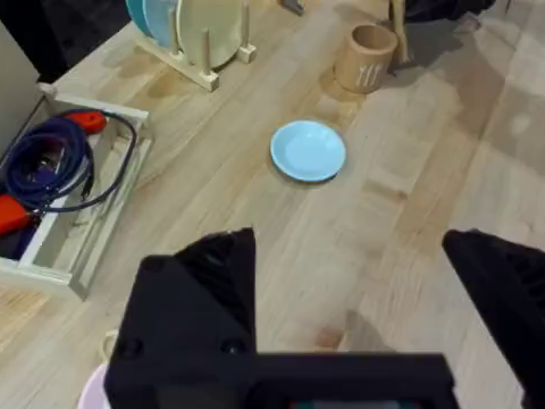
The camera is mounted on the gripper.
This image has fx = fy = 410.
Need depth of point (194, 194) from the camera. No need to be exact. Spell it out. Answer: forty-one centimetres
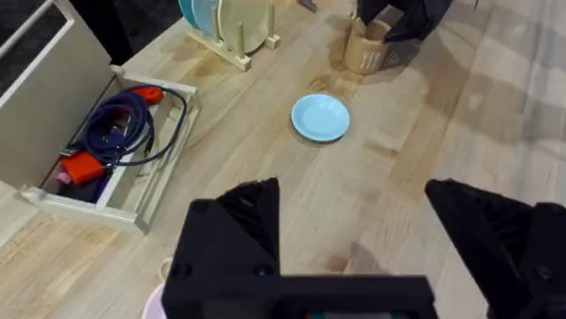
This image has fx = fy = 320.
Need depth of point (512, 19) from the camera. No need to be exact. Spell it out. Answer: fifty-nine centimetres
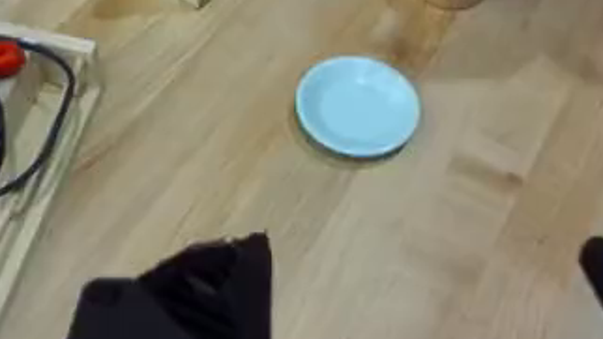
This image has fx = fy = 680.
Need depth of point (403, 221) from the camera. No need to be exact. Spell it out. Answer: forty-one centimetres
